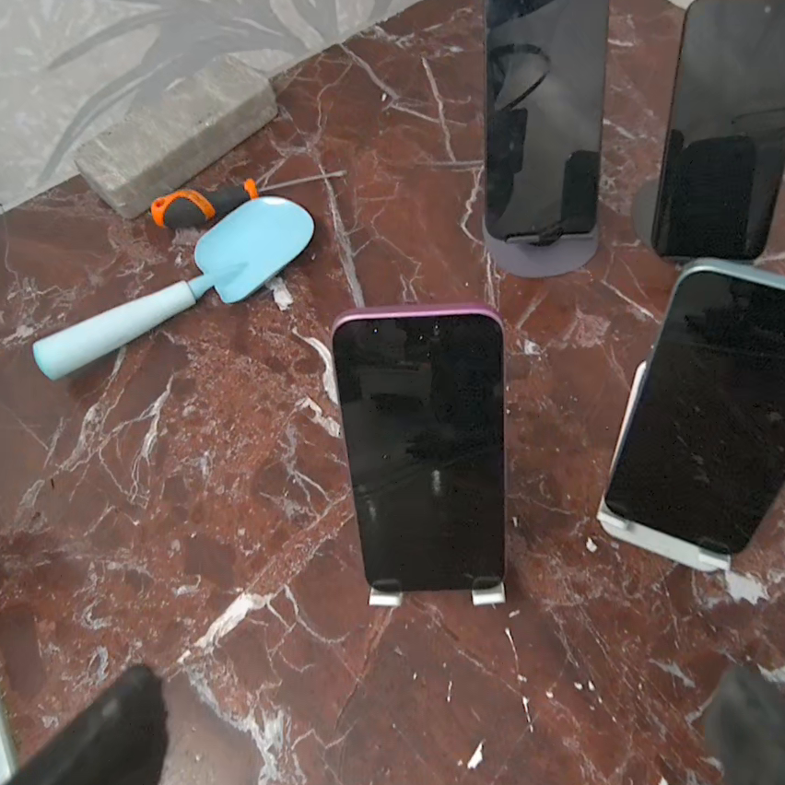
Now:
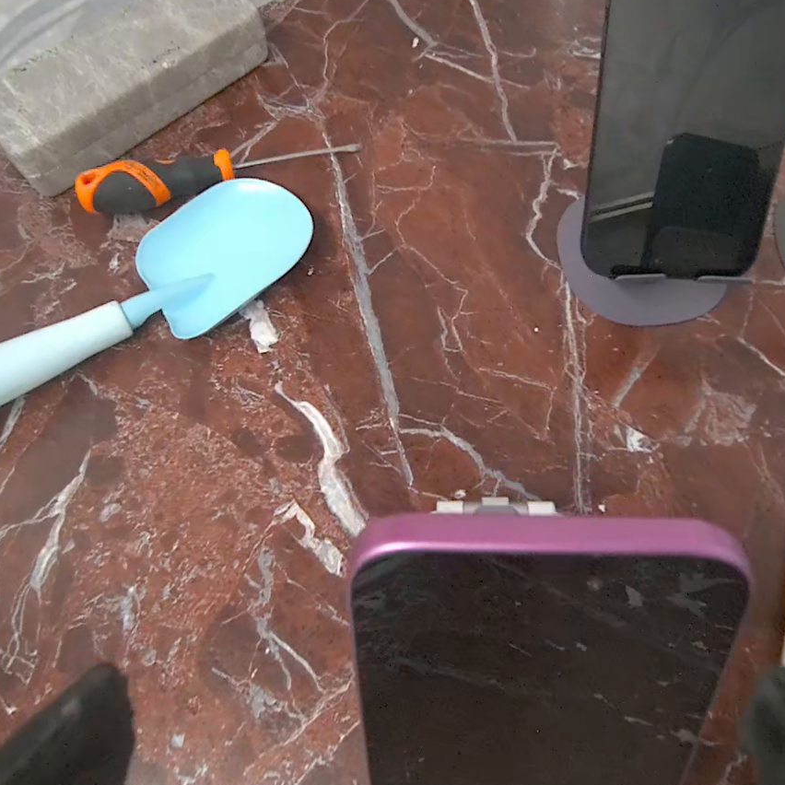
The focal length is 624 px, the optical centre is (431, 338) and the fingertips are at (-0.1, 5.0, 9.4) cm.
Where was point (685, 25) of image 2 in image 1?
[530, 86]
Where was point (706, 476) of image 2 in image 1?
[575, 366]
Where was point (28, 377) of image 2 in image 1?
[131, 330]
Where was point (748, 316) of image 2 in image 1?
[609, 267]
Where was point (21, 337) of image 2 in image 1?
[124, 305]
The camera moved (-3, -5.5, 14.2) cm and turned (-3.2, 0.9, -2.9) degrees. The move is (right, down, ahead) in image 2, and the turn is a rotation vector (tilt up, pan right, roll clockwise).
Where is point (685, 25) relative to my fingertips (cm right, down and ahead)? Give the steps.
In image 1: (530, 86)
Lens distortion: small
Corrected for the turn = (530, 86) rotated by (3.2, -0.9, 2.9) degrees = (536, 50)
Disparity in x = 536 − 685 = -149 px
Pixels from centre = 536 − 431 = 105 px
Depth = (focal length × move right − pixels from centre × move ahead) / disparity = (624 × (-3) − 105 × 14.2) / (-149) = (-1872 − 1491) / (-149) = -3363 / (-149) = 22.6 cm
Right of the camera ≈ 9.2 cm
Down from the camera ≈ -10.7 cm
From the fingertips = (right, down, depth) − fingertips = (9.2, -10.7, 22.6) − (-0.1, 5.0, 9.4) = (9.3, -15.7, 13.2) cm
Would the fingertips close on that exact spot? no
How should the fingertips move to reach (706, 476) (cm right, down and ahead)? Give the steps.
In image 1: (575, 366)
Lens distortion: small
Corrected for the turn = (575, 366) rotated by (3.2, -0.9, 2.9) degrees = (564, 338)
Disparity in x = 564 − 706 = -142 px
Pixels from centre = 564 − 431 = 133 px
Depth = (focal length × move right − pixels from centre × move ahead) / disparity = (624 × (-3) − 133 × 14.2) / (-142) = (-1872 − 1888.6) / (-142) = -3760.6 / (-142) = 26.5 cm
Right of the camera ≈ 11.7 cm
Down from the camera ≈ 5.5 cm
From the fingertips = (right, down, depth) − fingertips = (11.7, 5.5, 26.5) − (-0.1, 5.0, 9.4) = (11.8, 0.5, 17.1) cm
Would the fingertips close on that exact spot? no
